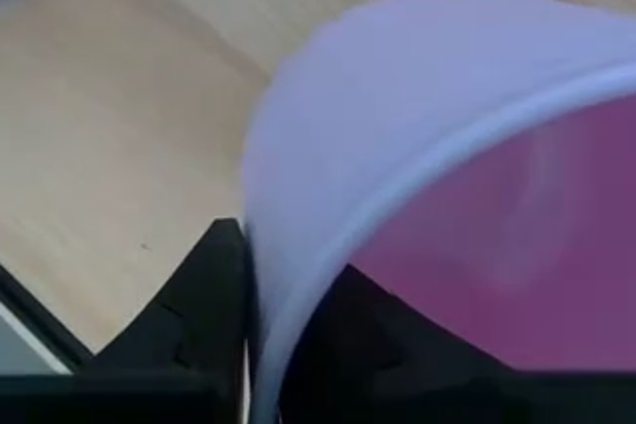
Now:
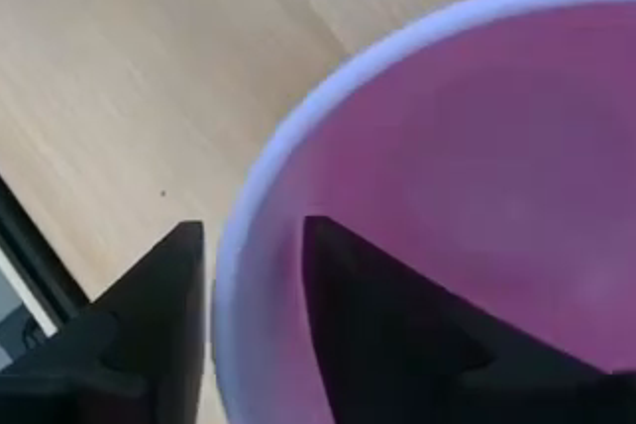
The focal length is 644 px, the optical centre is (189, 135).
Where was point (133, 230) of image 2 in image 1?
[125, 287]
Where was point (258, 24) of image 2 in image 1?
[193, 73]
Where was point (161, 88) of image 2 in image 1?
[121, 149]
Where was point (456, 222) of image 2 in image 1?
[404, 220]
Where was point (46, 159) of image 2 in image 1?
[33, 236]
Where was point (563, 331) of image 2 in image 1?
[529, 303]
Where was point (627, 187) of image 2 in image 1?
[551, 154]
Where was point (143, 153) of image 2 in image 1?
[118, 212]
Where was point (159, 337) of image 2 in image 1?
on the gripper
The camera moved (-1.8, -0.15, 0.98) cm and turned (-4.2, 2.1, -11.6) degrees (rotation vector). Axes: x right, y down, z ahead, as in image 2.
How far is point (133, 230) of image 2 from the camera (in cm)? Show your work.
Match in image 1: (125, 287)
Lens distortion: small
With the camera's turn undone = (125, 287) rotated by (4.2, -2.1, 11.6) degrees = (78, 221)
Shift in x = 78 - 133 = -55 px
Pixels from centre = 78 - 189 = -111 px
Depth = (focal length * move right - pixels from centre * move ahead) / shift = (644 * (-1.8) - (-111) * 0.98) / (-55) = (-1159.2 - (-108.78)) / (-55) = -1050.42 / (-55) = 19.1 cm
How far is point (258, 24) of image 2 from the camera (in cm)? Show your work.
Match in image 1: (193, 73)
Lens distortion: small
With the camera's turn undone = (193, 73) rotated by (4.2, -2.1, 11.6) degrees = (187, 25)
Shift in x = 187 - 258 = -71 px
Pixels from centre = 187 - 189 = -2 px
Depth = (focal length * move right - pixels from centre * move ahead) / shift = (644 * (-1.8) - (-2) * 0.98) / (-71) = (-1159.2 - (-1.96)) / (-71) = -1157.24 / (-71) = 16.3 cm
